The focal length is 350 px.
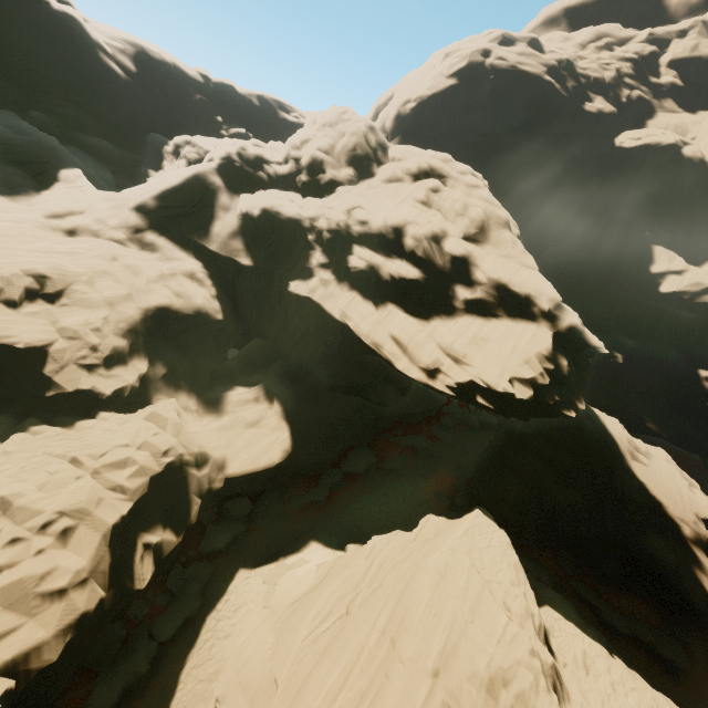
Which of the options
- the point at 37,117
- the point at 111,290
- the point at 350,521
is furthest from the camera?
the point at 37,117

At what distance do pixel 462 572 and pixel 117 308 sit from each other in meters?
23.5

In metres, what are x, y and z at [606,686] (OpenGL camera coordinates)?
(10.63, -13.98, -14.88)

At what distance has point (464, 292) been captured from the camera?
2420cm

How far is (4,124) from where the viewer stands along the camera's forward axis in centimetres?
2930

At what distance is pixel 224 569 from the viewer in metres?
19.8

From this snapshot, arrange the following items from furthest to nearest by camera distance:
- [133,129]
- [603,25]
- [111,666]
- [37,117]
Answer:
1. [603,25]
2. [133,129]
3. [37,117]
4. [111,666]

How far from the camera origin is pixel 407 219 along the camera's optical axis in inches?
1017

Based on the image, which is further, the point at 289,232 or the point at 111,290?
the point at 289,232

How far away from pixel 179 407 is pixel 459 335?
18.2m

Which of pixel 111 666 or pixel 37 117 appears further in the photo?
pixel 37 117

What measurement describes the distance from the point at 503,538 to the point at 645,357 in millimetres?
44710

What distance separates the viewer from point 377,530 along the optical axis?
2619 cm

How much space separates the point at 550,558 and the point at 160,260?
36929mm

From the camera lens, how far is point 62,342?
61.5ft

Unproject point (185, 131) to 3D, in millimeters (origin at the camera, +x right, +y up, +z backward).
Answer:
(-22890, 30245, -48031)

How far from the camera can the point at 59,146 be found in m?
30.0

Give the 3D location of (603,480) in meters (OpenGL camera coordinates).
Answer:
(18.88, -9.59, -26.80)

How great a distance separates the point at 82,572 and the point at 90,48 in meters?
49.1

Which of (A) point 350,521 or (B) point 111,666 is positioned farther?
(A) point 350,521

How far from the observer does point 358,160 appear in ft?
108

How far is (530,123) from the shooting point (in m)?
59.4

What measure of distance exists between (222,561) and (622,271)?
208 feet
